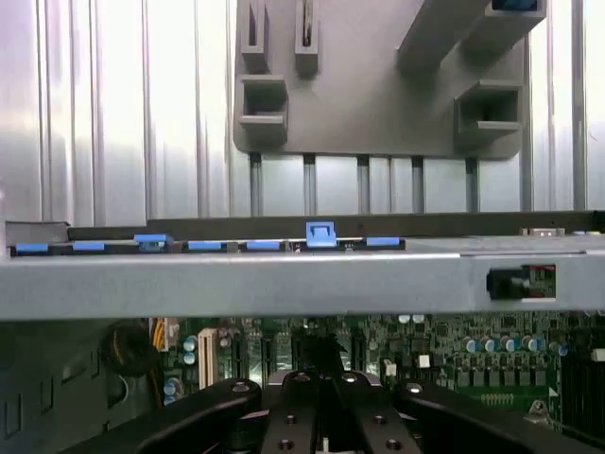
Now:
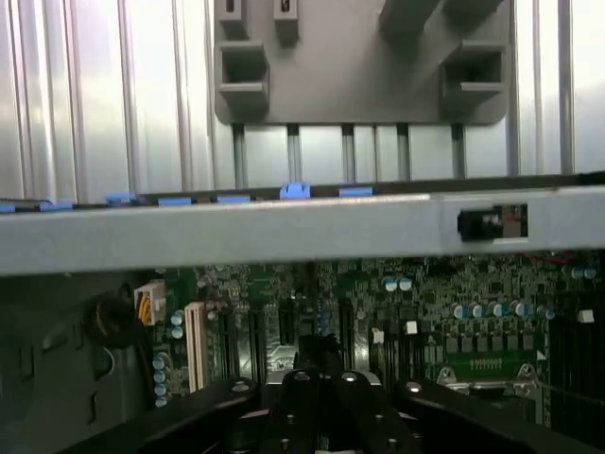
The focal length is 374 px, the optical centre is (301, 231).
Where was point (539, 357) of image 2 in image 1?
[551, 394]
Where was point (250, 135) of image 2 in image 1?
[267, 163]
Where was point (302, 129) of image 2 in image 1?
[318, 158]
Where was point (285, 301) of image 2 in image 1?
[298, 329]
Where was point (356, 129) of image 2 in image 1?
[372, 160]
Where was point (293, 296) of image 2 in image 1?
[306, 325]
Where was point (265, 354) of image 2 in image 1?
hidden
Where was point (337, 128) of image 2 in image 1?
[352, 158]
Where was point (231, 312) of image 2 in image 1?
[243, 339]
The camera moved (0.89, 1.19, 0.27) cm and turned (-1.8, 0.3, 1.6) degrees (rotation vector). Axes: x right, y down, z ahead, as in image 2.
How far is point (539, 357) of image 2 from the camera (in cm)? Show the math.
In image 1: (551, 394)
Lens distortion: small
With the camera's turn undone = (551, 394) rotated by (1.8, -0.3, -1.6) degrees = (549, 373)
Shift in y = 373 - 357 = 16 px
Pixels from centre = 373 - 231 = 142 px
Depth = (focal length * move down - pixels from centre * move ahead) / shift = (374 * 1.19 - 142 * 0.27) / 16 = (445.06 - 38.34) / 16 = 406.72 / 16 = 25.4 cm
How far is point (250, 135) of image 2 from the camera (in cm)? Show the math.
In image 1: (267, 163)
Lens distortion: small
With the camera's turn undone = (267, 163) rotated by (1.8, -0.3, -1.6) degrees = (263, 152)
Shift in y = 152 - 135 = 17 px
Pixels from centre = 152 - 231 = -79 px
Depth = (focal length * move down - pixels from centre * move ahead) / shift = (374 * 1.19 - (-79) * 0.27) / 17 = (445.06 - (-21.33)) / 17 = 466.39 / 17 = 27.4 cm
